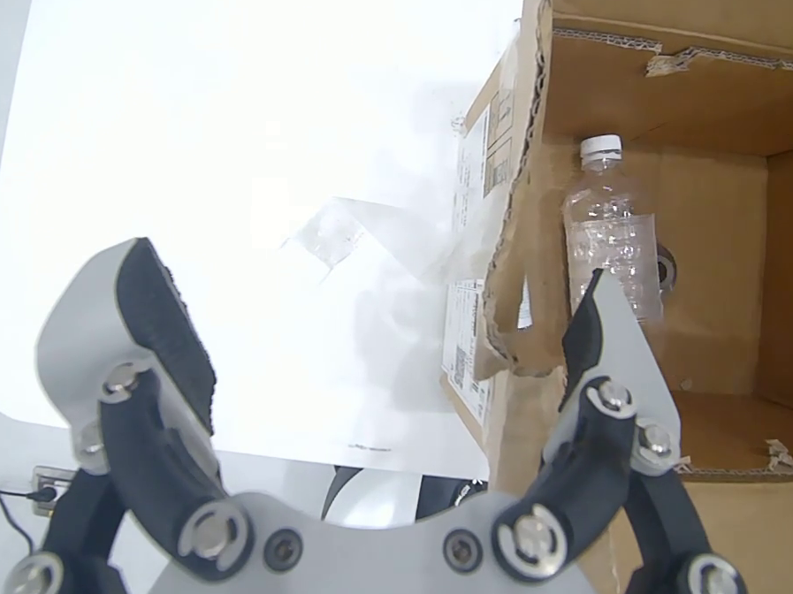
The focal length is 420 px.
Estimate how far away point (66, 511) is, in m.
0.076
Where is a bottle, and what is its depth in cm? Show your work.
Position in the image: (611, 237)
Edge pixels: (565, 233), (654, 225)
Size in pixels = sqrt((654 - 565)^2 + (233 - 225)^2) = 89 px
True size: about 7.0 cm
Depth = focal length * true size / size in pixels = 420 * 7.0 / 89 = 33.0 cm
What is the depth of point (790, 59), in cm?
21.2
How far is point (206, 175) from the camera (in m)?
0.370
